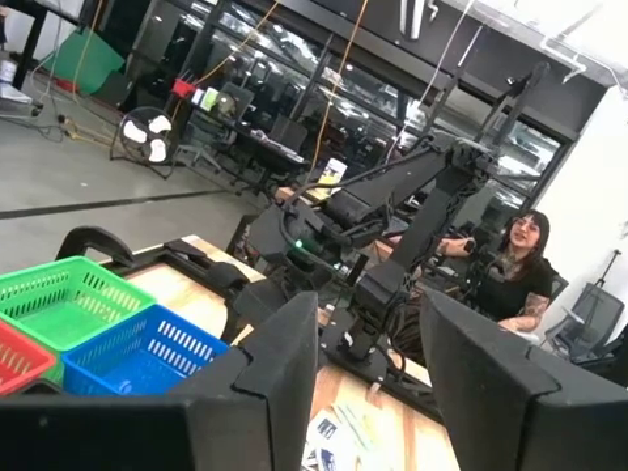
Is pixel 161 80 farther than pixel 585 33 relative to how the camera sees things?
Yes

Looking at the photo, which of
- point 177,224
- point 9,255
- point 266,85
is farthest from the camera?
point 266,85

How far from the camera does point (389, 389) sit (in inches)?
26.98

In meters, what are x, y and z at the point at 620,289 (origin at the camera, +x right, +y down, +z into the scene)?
(2.487, 0.440, 3.290)

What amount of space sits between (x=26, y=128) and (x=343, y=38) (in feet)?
9.208

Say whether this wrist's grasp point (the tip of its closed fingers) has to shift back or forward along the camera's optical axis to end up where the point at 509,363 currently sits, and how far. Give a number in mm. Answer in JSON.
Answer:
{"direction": "back", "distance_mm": 43}

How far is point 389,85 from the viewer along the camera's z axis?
3.833 m

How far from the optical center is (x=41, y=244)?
217.2cm

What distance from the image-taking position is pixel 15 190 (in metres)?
2.529

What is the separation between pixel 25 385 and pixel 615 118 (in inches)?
167.41

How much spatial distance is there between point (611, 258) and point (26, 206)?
163.45 inches

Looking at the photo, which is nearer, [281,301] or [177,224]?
[281,301]

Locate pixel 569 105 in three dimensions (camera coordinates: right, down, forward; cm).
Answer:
(225.6, -114.8, 362.0)

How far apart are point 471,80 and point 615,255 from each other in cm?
191.2

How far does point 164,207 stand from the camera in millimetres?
3482

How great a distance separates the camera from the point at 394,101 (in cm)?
383.8

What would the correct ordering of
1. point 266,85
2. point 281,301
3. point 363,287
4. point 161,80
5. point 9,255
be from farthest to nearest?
point 161,80 → point 266,85 → point 9,255 → point 363,287 → point 281,301

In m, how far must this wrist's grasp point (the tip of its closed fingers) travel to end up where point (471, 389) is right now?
0.037

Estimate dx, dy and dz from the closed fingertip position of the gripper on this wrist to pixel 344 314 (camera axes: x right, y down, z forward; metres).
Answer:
(0.044, 0.132, 0.703)

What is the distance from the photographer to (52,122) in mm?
3876

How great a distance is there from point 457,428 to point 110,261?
63.7 centimetres

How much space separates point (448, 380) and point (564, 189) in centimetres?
407.1

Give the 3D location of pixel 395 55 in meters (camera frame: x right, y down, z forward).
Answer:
(0.739, -1.619, 3.792)

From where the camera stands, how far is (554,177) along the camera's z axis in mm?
3683

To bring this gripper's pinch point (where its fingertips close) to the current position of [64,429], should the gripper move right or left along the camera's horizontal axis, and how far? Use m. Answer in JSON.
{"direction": "left", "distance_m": 0.036}

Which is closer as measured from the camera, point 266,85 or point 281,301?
point 281,301

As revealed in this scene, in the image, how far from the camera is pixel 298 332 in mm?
80
